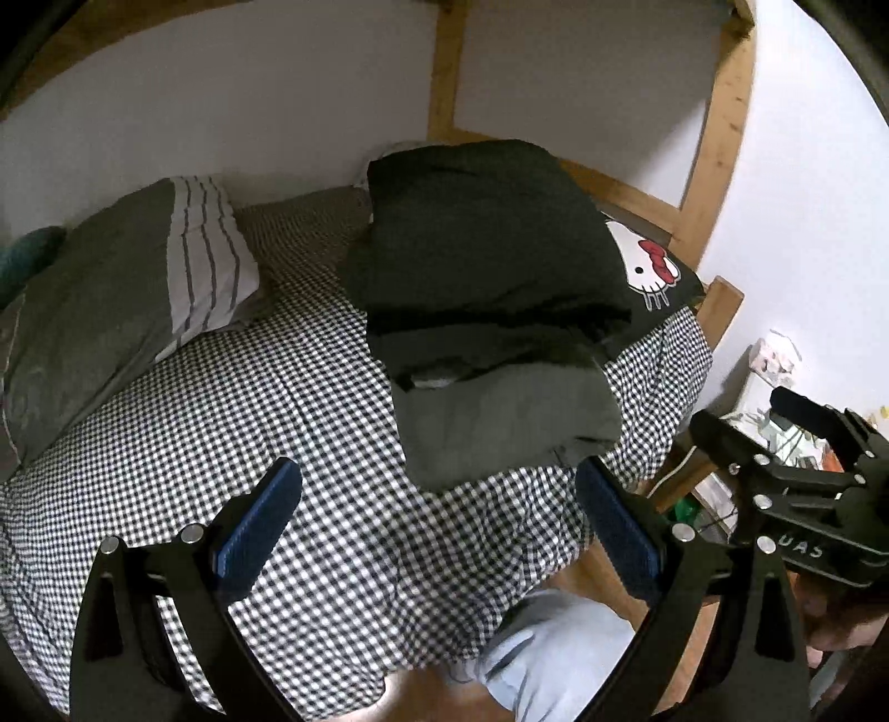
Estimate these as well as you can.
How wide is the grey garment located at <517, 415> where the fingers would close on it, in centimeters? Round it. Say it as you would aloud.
twelve centimetres
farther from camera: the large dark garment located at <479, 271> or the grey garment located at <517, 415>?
the grey garment
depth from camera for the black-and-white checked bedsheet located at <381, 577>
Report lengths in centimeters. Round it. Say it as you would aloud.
thirty-one centimetres
